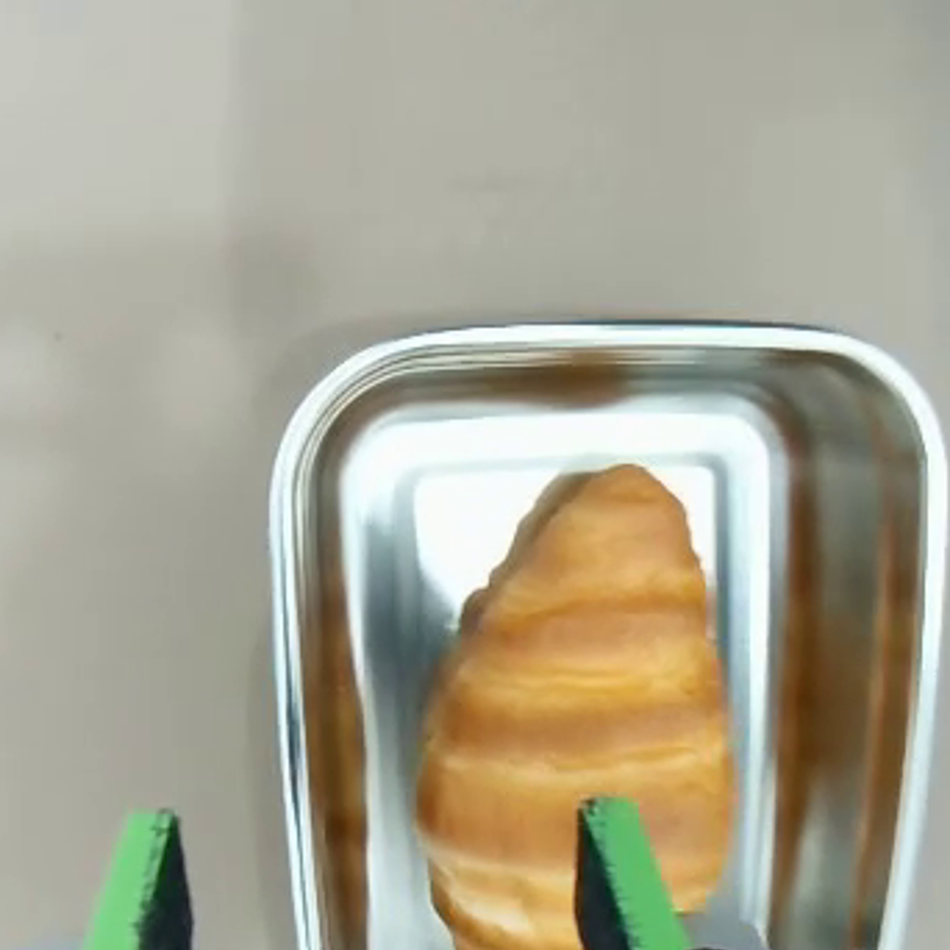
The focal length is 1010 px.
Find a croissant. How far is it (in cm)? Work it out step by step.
Location: (579, 693)
Opposite edges: (416, 790), (731, 755)
Span in pixels = √((731 − 416)² + (790 − 755)²) = 317 px
True span ≈ 6.8 cm
Distance = focal length × true span ÷ span in pixels = 1010 × 6.8 ÷ 317 = 21.7 cm
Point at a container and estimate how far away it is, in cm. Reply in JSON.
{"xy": [793, 443], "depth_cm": 21.9}
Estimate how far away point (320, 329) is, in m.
0.217
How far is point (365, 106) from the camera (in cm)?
20.7
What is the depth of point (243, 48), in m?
0.202
